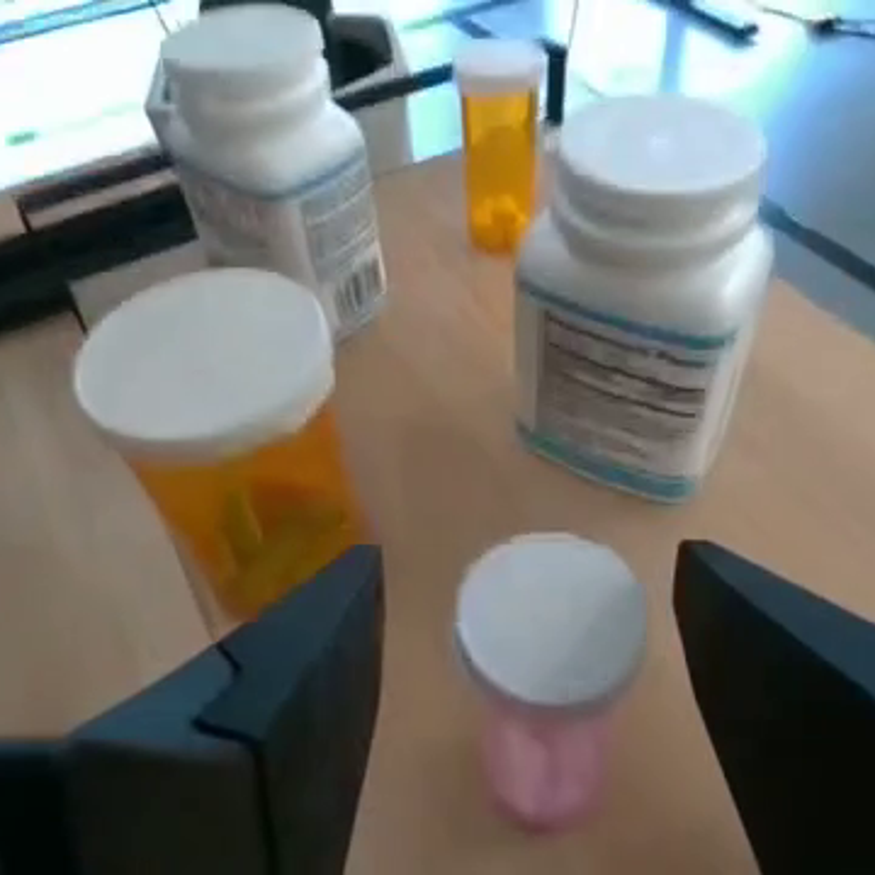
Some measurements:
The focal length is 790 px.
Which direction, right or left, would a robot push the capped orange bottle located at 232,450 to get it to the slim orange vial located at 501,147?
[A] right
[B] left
A
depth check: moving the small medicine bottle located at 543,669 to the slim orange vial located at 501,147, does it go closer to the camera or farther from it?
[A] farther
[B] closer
A
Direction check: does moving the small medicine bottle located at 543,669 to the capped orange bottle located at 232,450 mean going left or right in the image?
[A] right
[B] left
B
